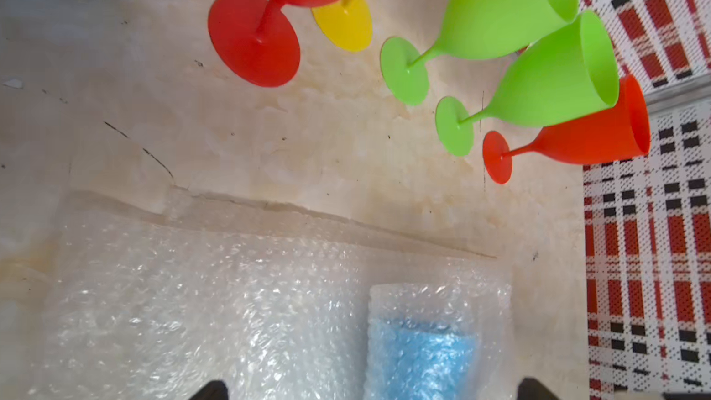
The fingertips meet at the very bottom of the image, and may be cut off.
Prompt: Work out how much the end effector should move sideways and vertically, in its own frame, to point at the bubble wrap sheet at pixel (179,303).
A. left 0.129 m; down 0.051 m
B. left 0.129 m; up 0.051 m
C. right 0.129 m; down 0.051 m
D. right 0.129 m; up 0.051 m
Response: A

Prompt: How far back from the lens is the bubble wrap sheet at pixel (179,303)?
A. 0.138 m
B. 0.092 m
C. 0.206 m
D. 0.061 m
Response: C

